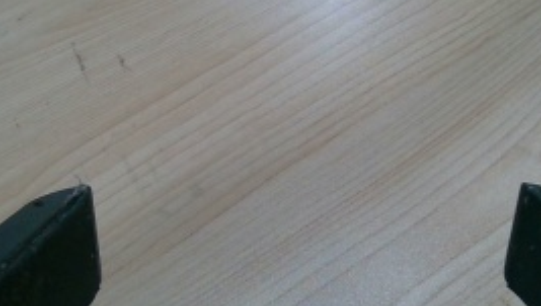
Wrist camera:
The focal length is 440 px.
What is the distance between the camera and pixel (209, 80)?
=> 0.219 metres.
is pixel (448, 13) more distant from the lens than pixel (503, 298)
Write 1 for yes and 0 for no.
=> 1
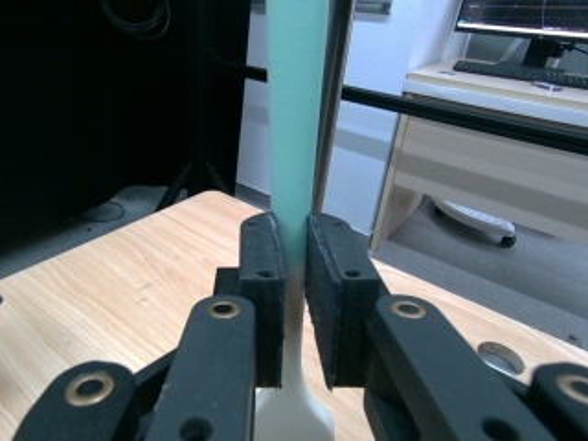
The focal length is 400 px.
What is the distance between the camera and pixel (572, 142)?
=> 0.969 metres.
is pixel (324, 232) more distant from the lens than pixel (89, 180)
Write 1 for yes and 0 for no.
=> 0
